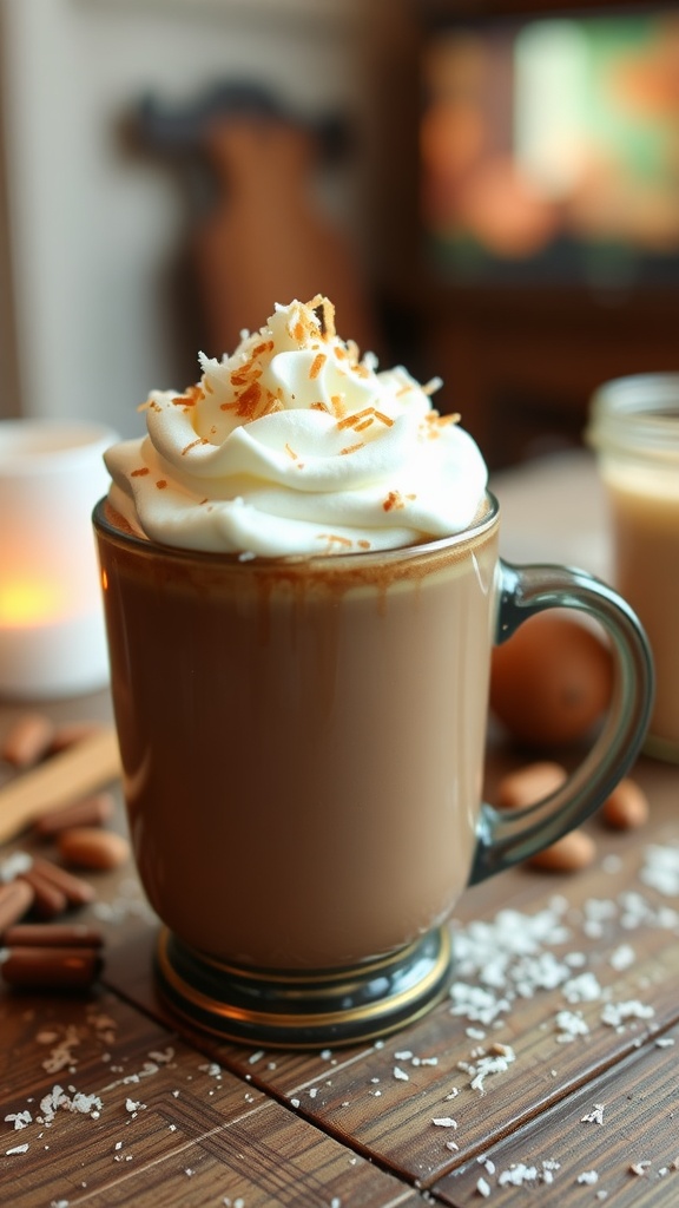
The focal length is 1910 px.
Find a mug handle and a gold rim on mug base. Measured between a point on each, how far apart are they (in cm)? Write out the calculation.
Mug handle: at (614, 736), depth ~ 42.2 cm
Gold rim on mug base: at (303, 995), depth ~ 40.2 cm
Difference in the image plane ~ 8.7 cm
Depth difference = 42.2 - 40.2 = 2.0 cm
Distance = sqrt(difference in the image plane**2 + depth difference**2) = sqrt(8.7**2 + 2.0**2) = 8.9 cm
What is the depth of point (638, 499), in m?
0.54
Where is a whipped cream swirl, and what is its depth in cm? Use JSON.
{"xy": [297, 452], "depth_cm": 38.2}
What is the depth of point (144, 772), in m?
0.40
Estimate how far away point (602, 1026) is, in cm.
40.8
